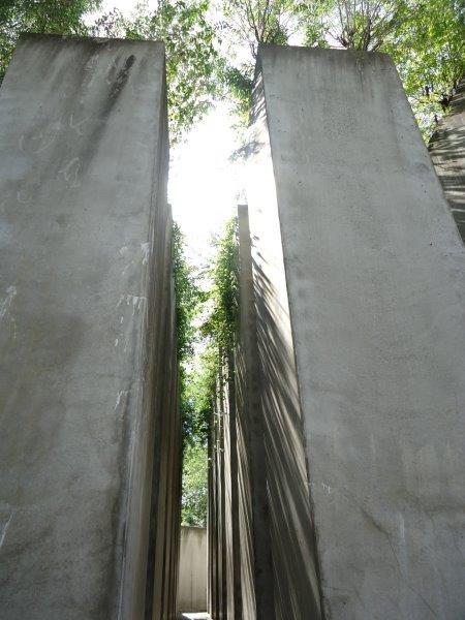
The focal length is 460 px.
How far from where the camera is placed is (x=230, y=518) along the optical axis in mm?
7934

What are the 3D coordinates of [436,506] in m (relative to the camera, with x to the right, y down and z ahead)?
(1.31, 1.26, 2.94)

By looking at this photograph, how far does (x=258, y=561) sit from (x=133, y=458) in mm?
2613

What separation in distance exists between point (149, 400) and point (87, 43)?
12.0 feet

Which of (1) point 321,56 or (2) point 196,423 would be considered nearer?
(1) point 321,56

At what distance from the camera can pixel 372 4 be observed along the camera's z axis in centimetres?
929

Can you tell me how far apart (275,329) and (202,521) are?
87.0 ft

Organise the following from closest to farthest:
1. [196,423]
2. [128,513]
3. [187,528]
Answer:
[128,513], [196,423], [187,528]

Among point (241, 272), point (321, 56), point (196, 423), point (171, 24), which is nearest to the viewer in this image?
point (321, 56)

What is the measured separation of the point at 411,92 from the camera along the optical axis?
34.9ft

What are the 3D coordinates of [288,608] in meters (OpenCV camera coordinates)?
(0.42, 2.20, 3.40)

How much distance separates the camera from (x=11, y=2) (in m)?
8.05

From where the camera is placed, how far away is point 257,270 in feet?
17.3

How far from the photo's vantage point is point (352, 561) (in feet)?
8.84

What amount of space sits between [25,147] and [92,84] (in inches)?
39.2

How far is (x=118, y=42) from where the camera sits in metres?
4.72

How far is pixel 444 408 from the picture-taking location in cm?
327

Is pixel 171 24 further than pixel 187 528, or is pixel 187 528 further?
pixel 187 528

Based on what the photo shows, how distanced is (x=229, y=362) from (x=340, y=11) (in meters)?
7.44

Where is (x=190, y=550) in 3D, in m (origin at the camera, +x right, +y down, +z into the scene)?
(-1.72, 9.89, 18.91)

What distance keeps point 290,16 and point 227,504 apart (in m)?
9.91

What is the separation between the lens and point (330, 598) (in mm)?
2568

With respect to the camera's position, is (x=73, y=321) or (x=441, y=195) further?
(x=441, y=195)
